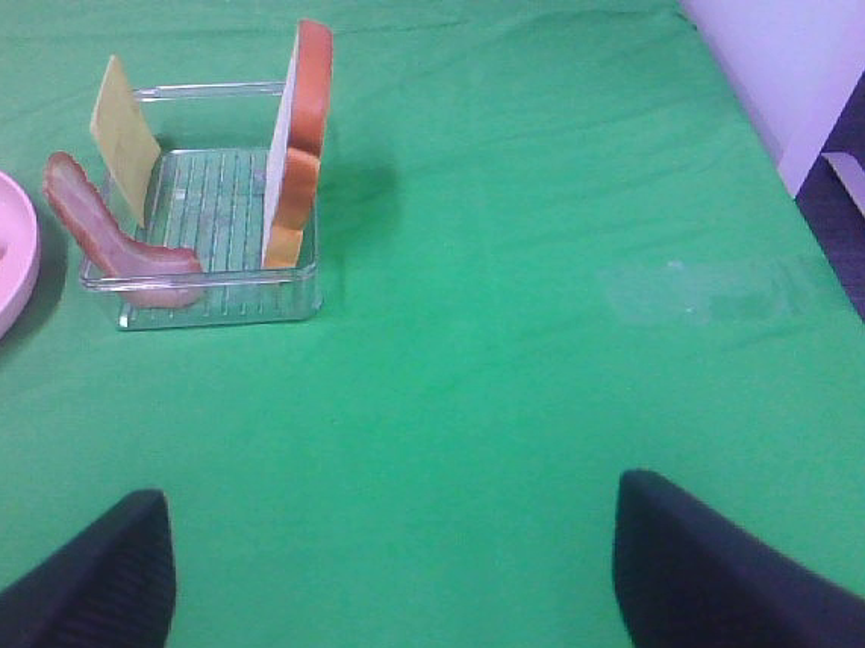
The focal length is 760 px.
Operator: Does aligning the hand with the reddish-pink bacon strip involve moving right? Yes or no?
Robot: no
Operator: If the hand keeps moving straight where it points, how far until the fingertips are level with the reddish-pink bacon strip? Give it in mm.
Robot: roughly 323 mm
